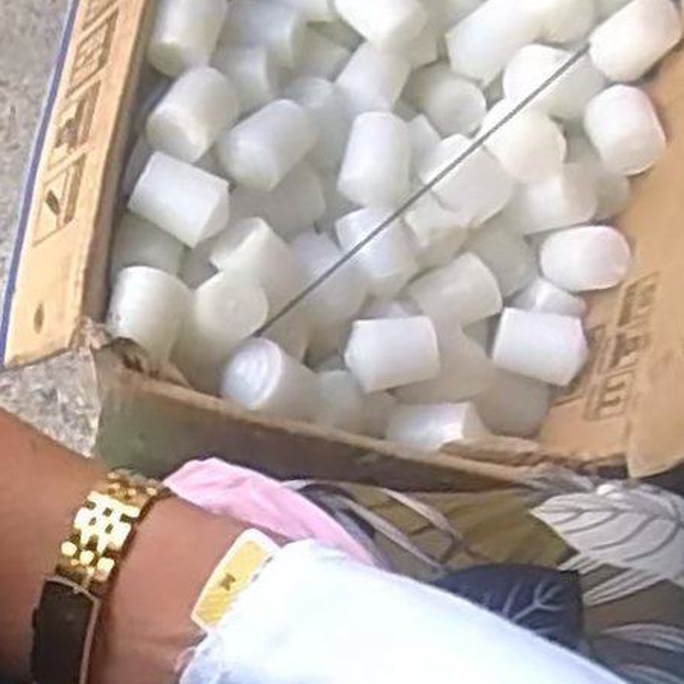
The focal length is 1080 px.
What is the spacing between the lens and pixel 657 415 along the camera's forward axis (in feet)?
1.710

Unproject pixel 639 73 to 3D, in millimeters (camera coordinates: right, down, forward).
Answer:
(170, -156, 647)

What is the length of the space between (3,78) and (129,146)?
1.853 feet

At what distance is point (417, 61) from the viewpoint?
0.656 metres

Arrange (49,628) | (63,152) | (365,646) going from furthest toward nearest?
(63,152)
(49,628)
(365,646)

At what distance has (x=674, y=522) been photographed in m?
0.439

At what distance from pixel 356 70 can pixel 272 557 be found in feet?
1.463

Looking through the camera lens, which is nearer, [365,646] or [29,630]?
[365,646]

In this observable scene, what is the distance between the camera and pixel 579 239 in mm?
626

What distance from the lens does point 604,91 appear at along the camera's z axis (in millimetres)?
645

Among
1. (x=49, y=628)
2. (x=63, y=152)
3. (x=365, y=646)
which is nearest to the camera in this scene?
(x=365, y=646)

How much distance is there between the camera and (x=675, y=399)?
50.9 centimetres

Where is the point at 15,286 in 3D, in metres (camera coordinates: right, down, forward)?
(-0.180, -0.030, 0.580)

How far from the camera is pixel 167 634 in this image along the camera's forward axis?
0.244 m

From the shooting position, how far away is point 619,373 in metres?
0.581

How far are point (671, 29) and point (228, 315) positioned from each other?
301 millimetres

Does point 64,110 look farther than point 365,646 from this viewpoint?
Yes

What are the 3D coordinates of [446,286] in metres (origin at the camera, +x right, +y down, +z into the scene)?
(0.056, -0.032, 0.616)

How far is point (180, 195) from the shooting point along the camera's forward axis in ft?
1.779

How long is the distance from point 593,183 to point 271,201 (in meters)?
0.182

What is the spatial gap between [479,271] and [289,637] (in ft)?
1.380

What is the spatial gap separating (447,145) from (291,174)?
0.299 feet
